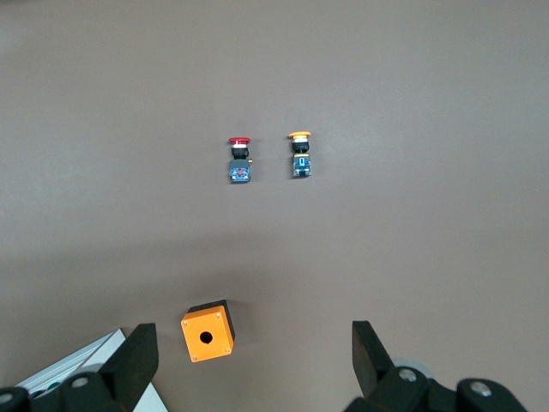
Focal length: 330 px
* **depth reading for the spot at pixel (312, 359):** 64.1 cm
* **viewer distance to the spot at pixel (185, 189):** 61.3 cm
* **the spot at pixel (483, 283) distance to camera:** 63.0 cm
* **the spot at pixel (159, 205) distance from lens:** 61.5 cm
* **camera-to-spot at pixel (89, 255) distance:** 62.2 cm
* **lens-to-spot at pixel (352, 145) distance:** 60.8 cm
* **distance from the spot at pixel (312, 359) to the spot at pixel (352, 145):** 41.5 cm
